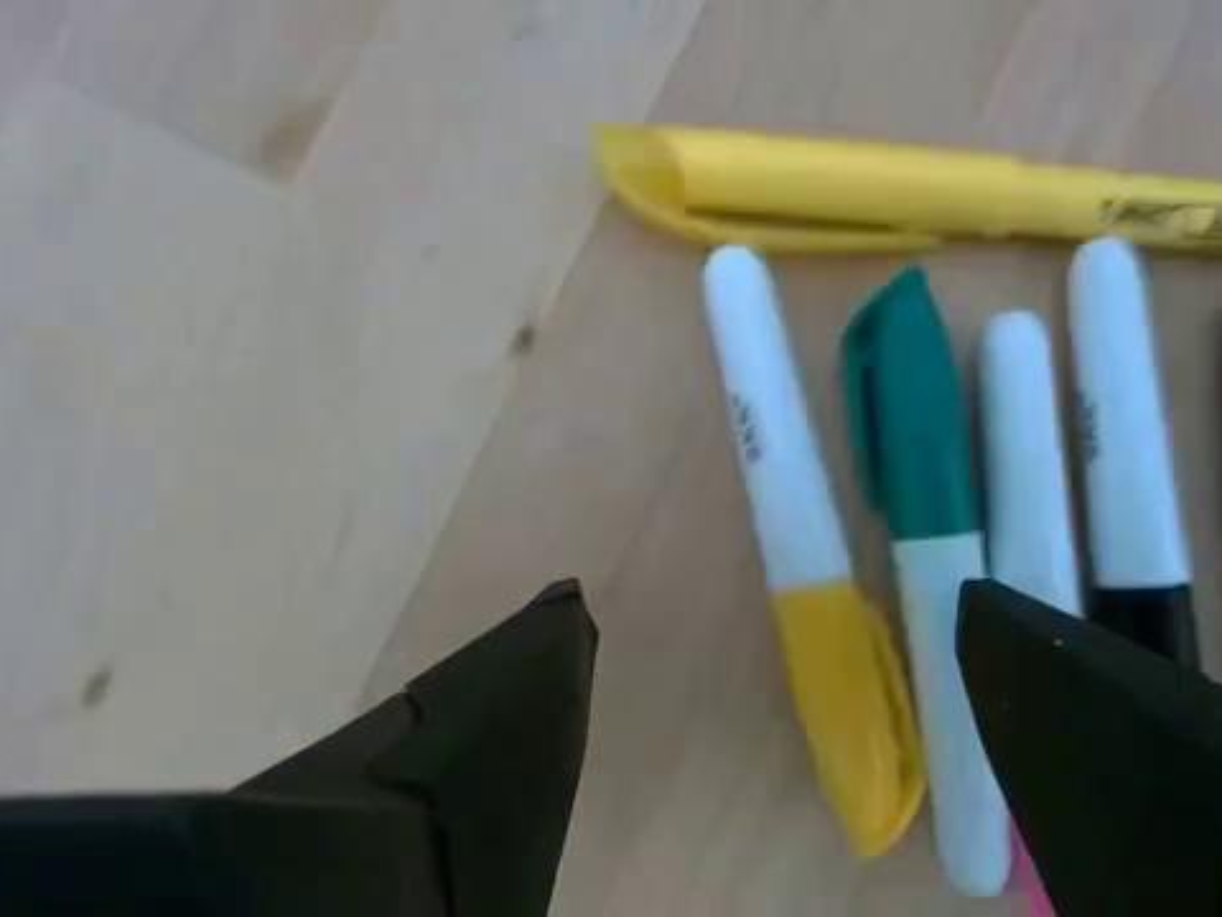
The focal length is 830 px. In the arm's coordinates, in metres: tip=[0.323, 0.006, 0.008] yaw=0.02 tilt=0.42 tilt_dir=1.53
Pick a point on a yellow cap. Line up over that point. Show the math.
Yellow cap: pixel (846, 689)
Spot straight below the gripper: (760, 604)
Offset right in the picture: about 0.011 m
Offset up in the picture: about -0.011 m
Picture right, in the arm's axes = (cos(yaw), sin(yaw)) = (cos(0.02), sin(0.02)) = (1.000, 0.020)
Picture up, in the arm's axes = (-sin(yaw), cos(yaw)) = (-0.020, 1.000)
Move = offset right * picture right + offset up * picture up = 0.011 * (1.000, 0.020) + (-0.011) * (-0.020, 1.000) = (0.011, -0.011) m
New position = tip + move = (0.323, 0.006) + (0.011, -0.011) = (0.334, -0.005) m
Length of the move = sqrt(0.011^2 + (-0.011)^2) = 0.016 m
Lined up already (within 0.02 m)? 0.016 < 0.02, so yes
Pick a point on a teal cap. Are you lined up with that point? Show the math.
Teal cap: pixel (905, 408)
Spot straight below the gripper: (760, 604)
Offset right in the picture: about 0.021 m
Offset up in the picture: about 0.029 m
Picture right, in the arm's axes = (cos(yaw), sin(yaw)) = (cos(0.02), sin(0.02)) = (1.000, 0.020)
Picture up, in the arm's axes = (-sin(yaw), cos(yaw)) = (-0.020, 1.000)
Move = offset right * picture right + offset up * picture up = 0.021 * (1.000, 0.020) + 0.029 * (-0.020, 1.000) = (0.020, 0.029) m
New position = tip + move = (0.323, 0.006) + (0.020, 0.029) = (0.343, 0.035) m
Length of the move = sqrt(0.020^2 + 0.029^2) = 0.035 m
Lined up (within 0.02 m)? 0.035 >= 0.02, so no
